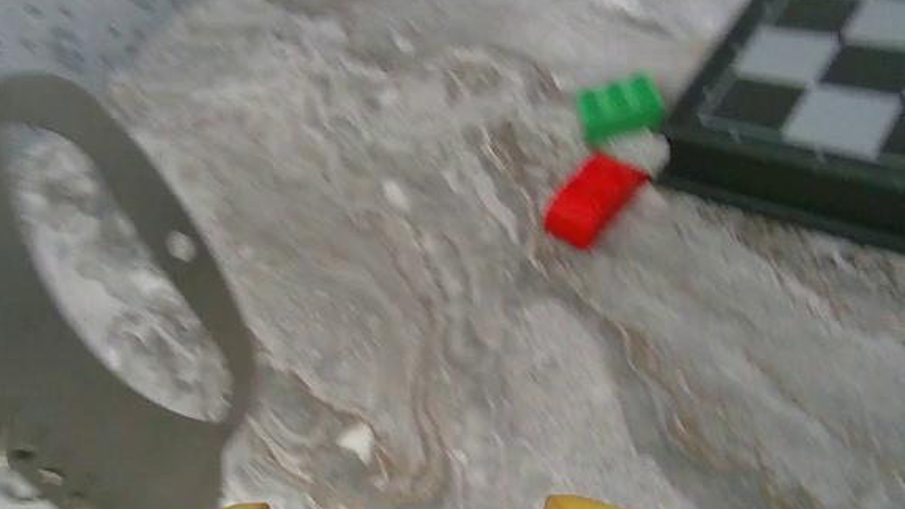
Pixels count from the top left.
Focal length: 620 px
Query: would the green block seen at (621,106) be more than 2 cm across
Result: Yes.
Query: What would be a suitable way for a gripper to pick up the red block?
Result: Grasp it gently by its opposite long sides.
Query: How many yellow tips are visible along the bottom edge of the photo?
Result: There are two yellow tips visible.
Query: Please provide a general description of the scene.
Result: The scene shows a grey and white marbled surface with brown veining, on which small toy bricks rest beside the corner of a dark-edged checkered board. A flat grey piece with a large elongated opening occupies the left side. Two yellow tips are just visible along the bottom edge.
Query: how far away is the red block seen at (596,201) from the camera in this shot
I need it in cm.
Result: 34.7
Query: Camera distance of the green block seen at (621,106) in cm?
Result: 38.0
